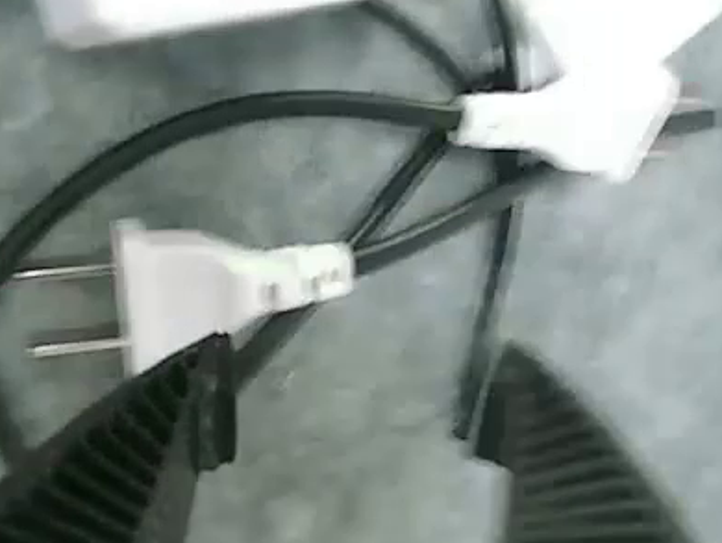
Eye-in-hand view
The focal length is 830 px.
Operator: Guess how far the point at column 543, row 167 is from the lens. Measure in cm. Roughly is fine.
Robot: 18 cm.
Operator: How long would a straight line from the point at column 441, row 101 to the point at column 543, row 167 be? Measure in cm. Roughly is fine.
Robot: 3 cm.
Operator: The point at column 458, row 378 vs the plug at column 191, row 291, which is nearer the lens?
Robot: The plug at column 191, row 291.
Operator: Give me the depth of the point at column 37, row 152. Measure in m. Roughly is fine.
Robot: 0.12 m.
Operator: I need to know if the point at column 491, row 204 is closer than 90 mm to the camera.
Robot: No.
